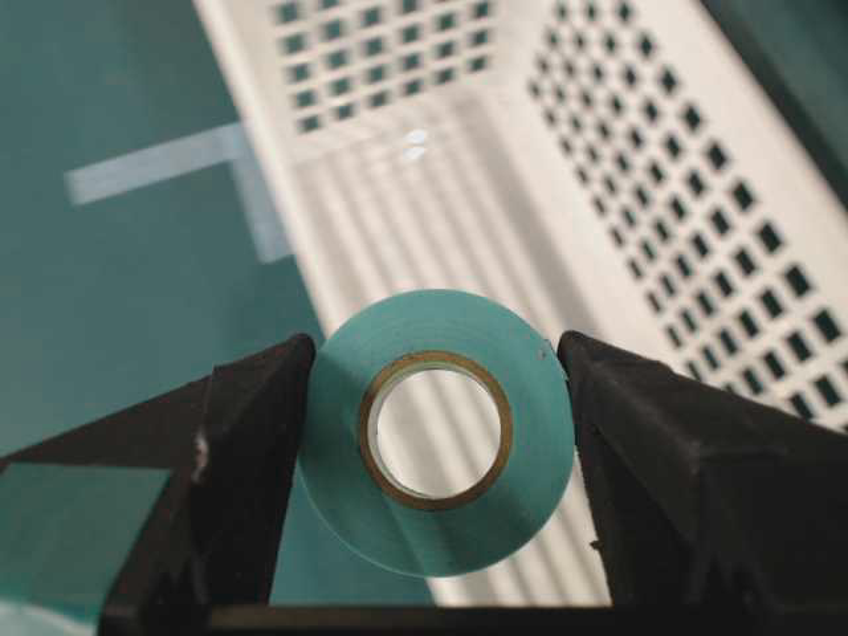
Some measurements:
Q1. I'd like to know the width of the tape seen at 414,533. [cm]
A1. 4.6 cm.

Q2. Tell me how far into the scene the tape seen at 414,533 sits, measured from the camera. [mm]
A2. 146 mm.

